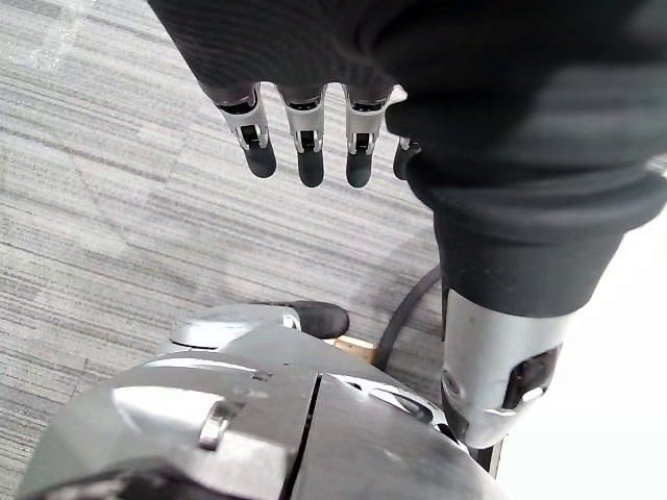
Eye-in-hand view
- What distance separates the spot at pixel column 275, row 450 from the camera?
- roughly 90 millimetres
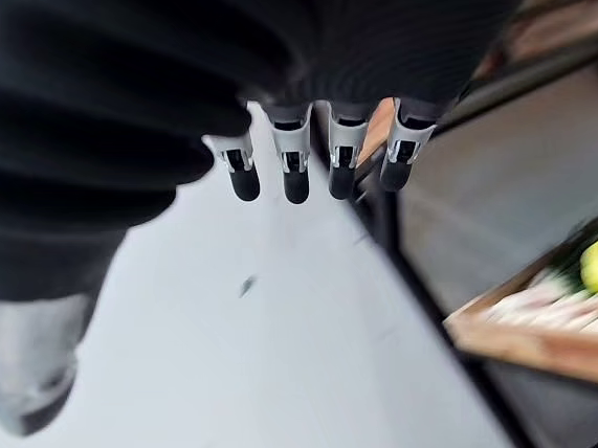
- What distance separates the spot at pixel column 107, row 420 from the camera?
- roughly 537 millimetres
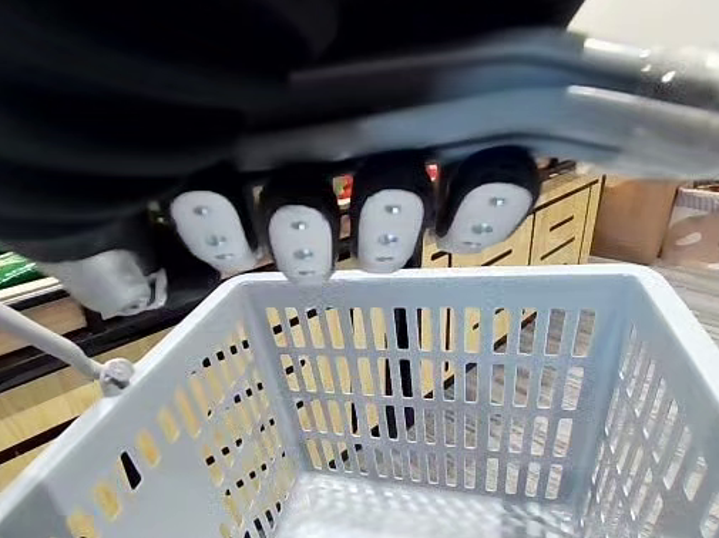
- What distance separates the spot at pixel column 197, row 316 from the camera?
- roughly 259 millimetres
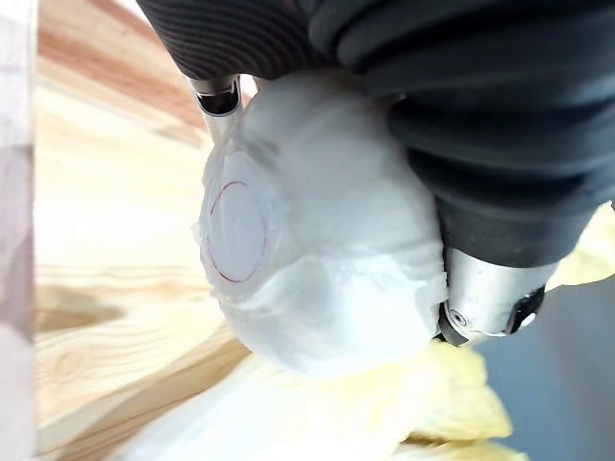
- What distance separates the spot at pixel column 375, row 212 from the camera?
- roughly 70 millimetres
